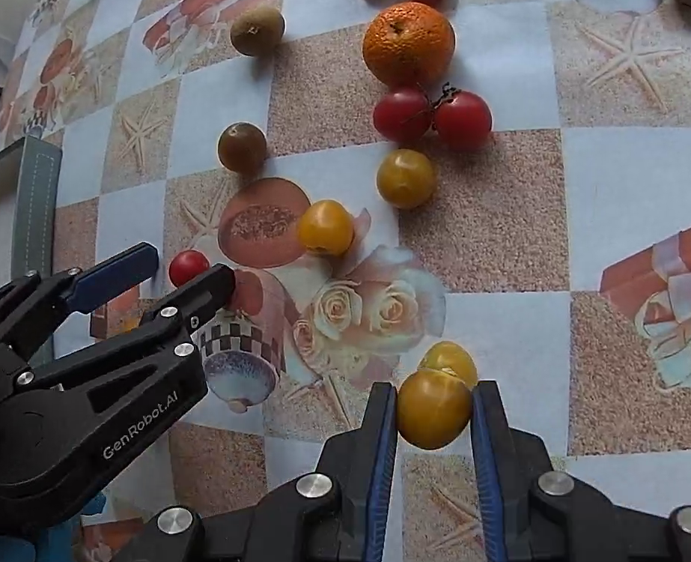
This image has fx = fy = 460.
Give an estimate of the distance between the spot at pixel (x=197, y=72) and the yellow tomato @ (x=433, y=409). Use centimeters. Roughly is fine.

I'd say 22 cm.

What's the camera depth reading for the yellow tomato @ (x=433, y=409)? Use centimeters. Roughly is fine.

Estimated at 11 cm.

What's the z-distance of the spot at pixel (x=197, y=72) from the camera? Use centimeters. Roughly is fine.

About 23 cm from the camera.

